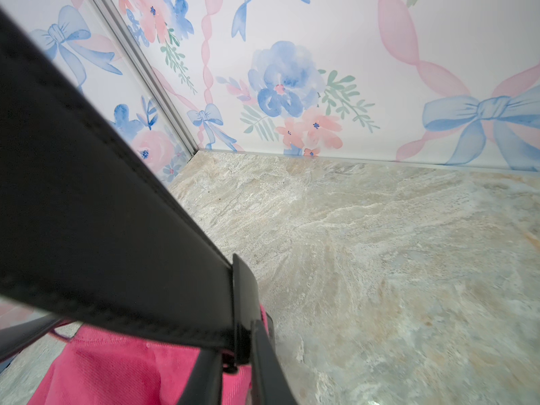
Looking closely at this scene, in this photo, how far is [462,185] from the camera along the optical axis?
35.4cm

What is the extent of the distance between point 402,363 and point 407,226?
16.0cm

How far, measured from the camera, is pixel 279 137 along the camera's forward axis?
555mm

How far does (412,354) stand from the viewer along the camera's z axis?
253 mm

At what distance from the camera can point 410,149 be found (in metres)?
0.423

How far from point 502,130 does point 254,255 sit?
15.21 inches

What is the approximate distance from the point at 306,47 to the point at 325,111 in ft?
0.364

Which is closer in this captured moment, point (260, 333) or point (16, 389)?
point (260, 333)

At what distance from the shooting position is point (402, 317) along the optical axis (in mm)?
274

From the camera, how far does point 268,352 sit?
75 millimetres

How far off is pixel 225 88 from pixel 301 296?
1.481ft

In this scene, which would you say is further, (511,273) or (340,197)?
(340,197)

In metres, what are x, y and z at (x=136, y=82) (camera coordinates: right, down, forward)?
(-0.375, -0.315, 0.593)

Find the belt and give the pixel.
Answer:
[72, 210]

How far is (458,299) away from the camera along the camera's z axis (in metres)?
0.272

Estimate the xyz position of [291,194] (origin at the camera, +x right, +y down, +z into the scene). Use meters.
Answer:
(0.037, -0.015, 0.442)

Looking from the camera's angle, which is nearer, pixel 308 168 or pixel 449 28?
pixel 449 28

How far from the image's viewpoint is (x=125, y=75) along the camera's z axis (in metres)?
0.567
